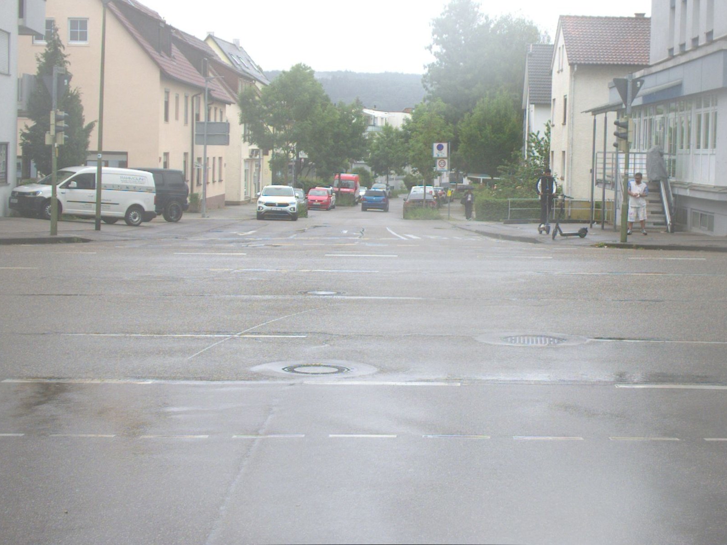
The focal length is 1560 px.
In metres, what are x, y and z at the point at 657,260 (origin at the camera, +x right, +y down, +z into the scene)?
(5.72, -0.22, 30.18)

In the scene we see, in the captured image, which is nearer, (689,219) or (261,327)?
(261,327)

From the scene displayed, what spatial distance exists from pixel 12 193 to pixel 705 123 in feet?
69.3

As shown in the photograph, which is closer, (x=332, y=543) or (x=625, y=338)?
(x=332, y=543)

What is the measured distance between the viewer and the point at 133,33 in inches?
2689

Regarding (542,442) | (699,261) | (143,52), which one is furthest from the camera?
(143,52)

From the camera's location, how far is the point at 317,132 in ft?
258

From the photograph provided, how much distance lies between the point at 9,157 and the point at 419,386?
34.9 meters

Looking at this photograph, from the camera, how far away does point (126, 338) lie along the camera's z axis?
18.6 m

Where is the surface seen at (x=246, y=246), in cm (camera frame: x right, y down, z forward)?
(-256, -56, 3397)

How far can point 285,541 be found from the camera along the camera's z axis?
7942mm

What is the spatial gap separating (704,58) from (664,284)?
20225 millimetres

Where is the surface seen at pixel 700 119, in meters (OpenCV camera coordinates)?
(10.14, -4.58, 46.79)

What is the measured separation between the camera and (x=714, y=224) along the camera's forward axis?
44169 mm

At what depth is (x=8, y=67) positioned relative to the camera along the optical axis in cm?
4749

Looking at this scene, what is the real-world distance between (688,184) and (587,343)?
98.0 ft

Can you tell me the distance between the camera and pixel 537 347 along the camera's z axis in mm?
18152

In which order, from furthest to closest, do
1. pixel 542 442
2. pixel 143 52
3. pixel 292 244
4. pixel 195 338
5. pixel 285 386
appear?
pixel 143 52 > pixel 292 244 > pixel 195 338 > pixel 285 386 > pixel 542 442

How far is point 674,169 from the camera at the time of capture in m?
46.8

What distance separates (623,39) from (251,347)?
207ft

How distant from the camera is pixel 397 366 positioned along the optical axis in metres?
16.3

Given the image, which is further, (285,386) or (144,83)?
(144,83)

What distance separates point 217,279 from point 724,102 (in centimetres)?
2156
